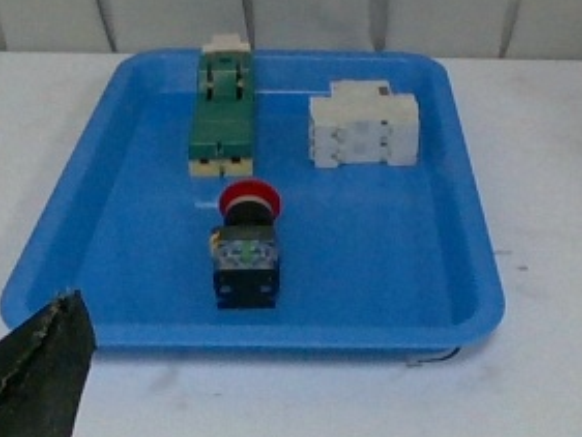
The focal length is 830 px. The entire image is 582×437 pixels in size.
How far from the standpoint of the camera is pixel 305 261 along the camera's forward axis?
0.508 m

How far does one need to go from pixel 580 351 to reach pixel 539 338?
2.3 cm

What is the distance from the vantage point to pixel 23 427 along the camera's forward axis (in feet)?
0.286

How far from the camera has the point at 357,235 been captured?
1.734ft

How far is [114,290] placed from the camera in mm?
486

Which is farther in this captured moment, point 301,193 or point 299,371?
point 301,193

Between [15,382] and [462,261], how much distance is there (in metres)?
0.402

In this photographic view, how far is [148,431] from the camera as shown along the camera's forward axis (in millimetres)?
413

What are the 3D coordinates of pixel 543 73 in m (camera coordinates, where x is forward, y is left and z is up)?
(0.707, -0.222, 0.127)

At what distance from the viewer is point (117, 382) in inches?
17.31

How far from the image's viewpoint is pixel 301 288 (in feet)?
1.593

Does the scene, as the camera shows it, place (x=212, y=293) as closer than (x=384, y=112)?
Yes

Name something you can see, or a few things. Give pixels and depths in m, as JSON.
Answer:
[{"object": "button", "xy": [249, 237], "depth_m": 0.465}]

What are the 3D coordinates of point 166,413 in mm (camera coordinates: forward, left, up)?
(423, 60, -95)

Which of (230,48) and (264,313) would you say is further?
(230,48)

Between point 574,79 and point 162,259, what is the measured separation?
402 millimetres

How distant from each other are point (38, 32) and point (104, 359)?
1.191 feet

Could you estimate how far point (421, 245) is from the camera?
1.701ft
